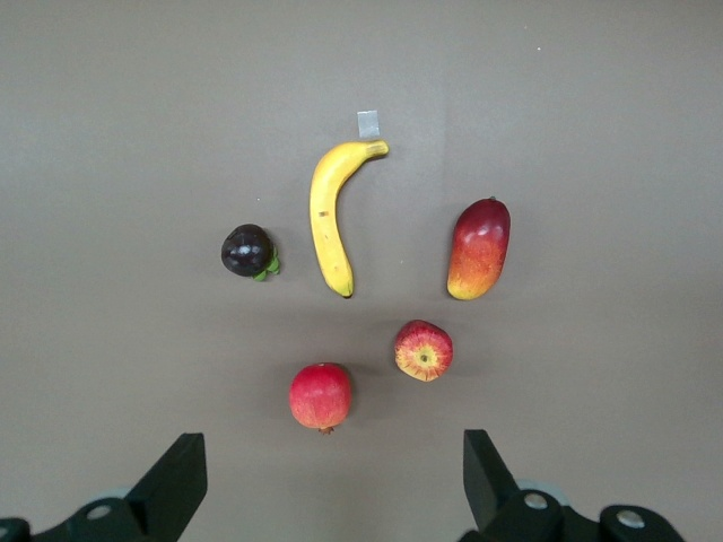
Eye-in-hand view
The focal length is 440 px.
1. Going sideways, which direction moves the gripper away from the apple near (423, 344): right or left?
left
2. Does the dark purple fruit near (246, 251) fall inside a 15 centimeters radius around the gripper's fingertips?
nope
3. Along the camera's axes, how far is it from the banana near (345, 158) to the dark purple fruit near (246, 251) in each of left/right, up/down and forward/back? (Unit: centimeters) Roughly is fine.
left: 11 centimeters, down: 11 centimeters, forward: 0 centimeters
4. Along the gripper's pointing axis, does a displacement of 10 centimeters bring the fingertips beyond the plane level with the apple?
nope
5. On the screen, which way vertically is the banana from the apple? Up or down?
up
